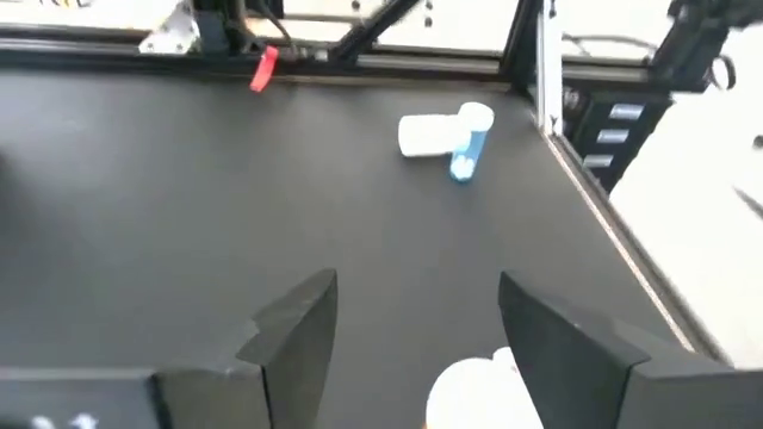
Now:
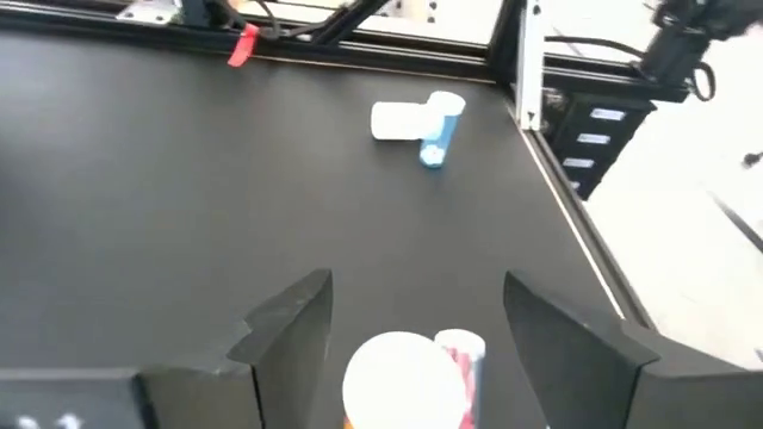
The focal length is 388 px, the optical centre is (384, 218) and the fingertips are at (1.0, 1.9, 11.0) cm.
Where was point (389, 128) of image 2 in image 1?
[416, 143]
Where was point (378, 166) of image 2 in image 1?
[407, 182]
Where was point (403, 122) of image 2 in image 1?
[429, 135]
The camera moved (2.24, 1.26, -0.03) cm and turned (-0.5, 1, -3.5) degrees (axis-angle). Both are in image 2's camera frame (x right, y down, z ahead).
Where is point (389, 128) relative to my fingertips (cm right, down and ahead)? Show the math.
Match in image 1: (416, 143)
Lens distortion: small
Corrected for the turn = (416, 143) rotated by (0.5, -1, 3.5) degrees = (414, 141)
Disparity in x = 414 − 389 = 25 px
Pixels from centre = 414 − 384 = 30 px
Depth = (focal length × move right − pixels from centre × move ahead) / disparity = (388 × 2.24 − 30 × (-0.03)) / 25 = (869.12 − (-0.9)) / 25 = 870.02 / 25 = 34.8 cm
Right of the camera = (x − centre x) × depth / focal length = (389 − 384) × 34.8 / 388 = 0.4 cm
Down from the camera = (y − centre y) × depth / focal length = (128 − 218) × 34.8 / 388 = -8.1 cm
Offset = (right, down, depth) − fingertips = (0.4, -8.1, 34.8) − (1.0, 1.9, 11.0) = (-0.6, -10.0, 23.8) cm
Is that point where the fingertips would close? no
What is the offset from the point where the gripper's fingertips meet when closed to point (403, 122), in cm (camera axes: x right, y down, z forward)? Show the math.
Match in image 1: (429, 135)
Lens distortion: small
Corrected for the turn = (429, 135) rotated by (0.5, -1, 3.5) degrees = (427, 134)
Disparity in x = 427 − 403 = 24 px
Pixels from centre = 427 − 384 = 43 px
Depth = (focal length × move right − pixels from centre × move ahead) / disparity = (388 × 2.24 − 43 × (-0.03)) / 24 = (869.12 − (-1.29)) / 24 = 870.41 / 24 = 36.3 cm
Right of the camera = (x − centre x) × depth / focal length = (403 − 384) × 36.3 / 388 = 1.8 cm
Down from the camera = (y − centre y) × depth / focal length = (122 − 218) × 36.3 / 388 = -9.0 cm
Offset = (right, down, depth) − fingertips = (1.8, -9.0, 36.3) − (1.0, 1.9, 11.0) = (0.8, -10.9, 25.3) cm
Is that point where the fingertips would close? no
